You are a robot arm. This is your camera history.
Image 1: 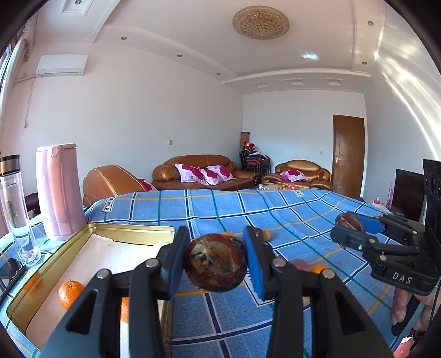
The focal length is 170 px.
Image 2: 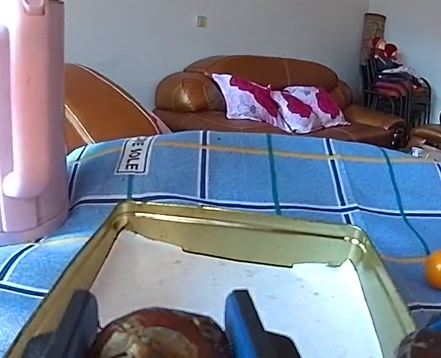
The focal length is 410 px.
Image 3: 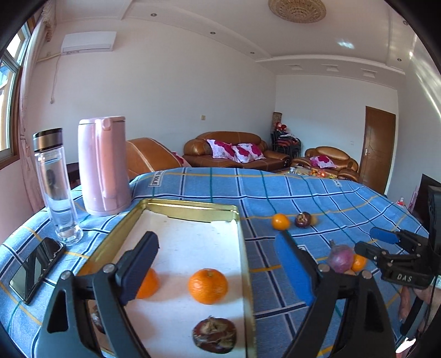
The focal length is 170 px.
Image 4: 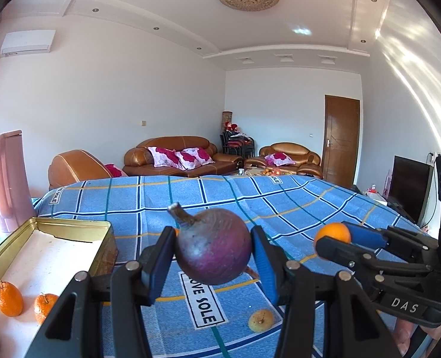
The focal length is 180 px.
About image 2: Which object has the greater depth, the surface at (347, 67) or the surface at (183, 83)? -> The surface at (347, 67).
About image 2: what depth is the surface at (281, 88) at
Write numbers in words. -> Ten feet.
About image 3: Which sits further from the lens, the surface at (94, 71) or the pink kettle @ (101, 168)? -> The surface at (94, 71).
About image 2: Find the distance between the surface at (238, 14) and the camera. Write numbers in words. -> Ten feet.
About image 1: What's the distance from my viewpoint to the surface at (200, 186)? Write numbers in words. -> Eight feet.
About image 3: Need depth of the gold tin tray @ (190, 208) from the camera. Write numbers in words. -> One foot.
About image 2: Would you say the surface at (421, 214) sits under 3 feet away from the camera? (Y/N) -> Y.
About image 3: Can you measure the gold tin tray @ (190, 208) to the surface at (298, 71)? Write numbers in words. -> Sixteen feet.
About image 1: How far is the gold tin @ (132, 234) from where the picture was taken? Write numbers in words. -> One foot.
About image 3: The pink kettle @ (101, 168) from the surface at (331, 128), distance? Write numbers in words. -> Fifteen feet.
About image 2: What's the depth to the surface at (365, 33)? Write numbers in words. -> Fourteen feet.
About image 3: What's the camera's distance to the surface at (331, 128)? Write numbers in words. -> Eleven feet.
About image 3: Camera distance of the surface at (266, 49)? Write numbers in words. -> Nine feet.
